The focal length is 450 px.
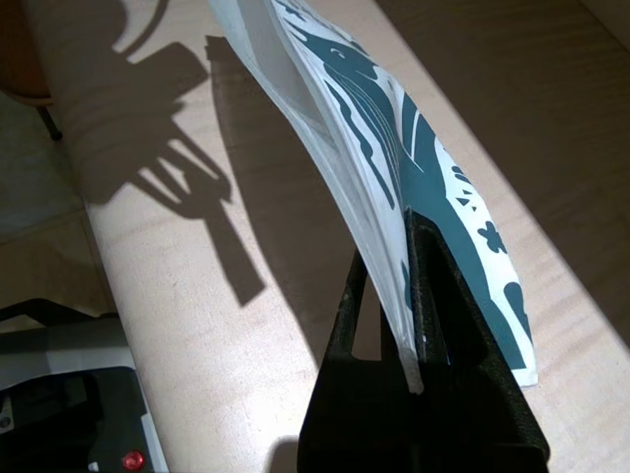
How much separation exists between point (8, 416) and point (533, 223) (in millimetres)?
761

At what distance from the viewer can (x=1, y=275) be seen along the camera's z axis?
3.103 feet

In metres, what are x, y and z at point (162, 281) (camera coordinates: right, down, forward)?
(-0.071, 0.021, 0.220)

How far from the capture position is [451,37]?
0.299 meters

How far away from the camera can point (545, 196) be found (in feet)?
0.802

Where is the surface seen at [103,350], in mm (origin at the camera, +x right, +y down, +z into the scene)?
(-304, 166, 684)

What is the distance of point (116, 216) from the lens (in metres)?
0.236

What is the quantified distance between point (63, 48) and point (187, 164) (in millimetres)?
118

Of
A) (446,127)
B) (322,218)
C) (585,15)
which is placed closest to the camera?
(322,218)

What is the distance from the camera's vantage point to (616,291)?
220 millimetres

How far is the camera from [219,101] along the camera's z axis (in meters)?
0.265

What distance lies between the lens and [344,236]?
9.08 inches

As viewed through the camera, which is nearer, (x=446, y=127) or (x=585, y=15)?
(x=446, y=127)

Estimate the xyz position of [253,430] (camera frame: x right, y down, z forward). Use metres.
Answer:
(-0.026, 0.081, 0.191)

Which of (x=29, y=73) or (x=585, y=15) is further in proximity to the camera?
(x=29, y=73)

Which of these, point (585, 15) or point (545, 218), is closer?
point (545, 218)

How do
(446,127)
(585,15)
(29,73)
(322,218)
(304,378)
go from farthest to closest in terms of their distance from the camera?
1. (29,73)
2. (585,15)
3. (446,127)
4. (322,218)
5. (304,378)

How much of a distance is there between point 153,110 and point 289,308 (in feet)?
0.453

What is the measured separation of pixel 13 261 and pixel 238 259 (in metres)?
0.928

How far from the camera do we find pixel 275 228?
0.757 feet

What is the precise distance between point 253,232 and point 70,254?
2.870 ft

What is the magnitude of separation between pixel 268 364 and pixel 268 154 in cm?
11.2

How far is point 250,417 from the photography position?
0.635 feet
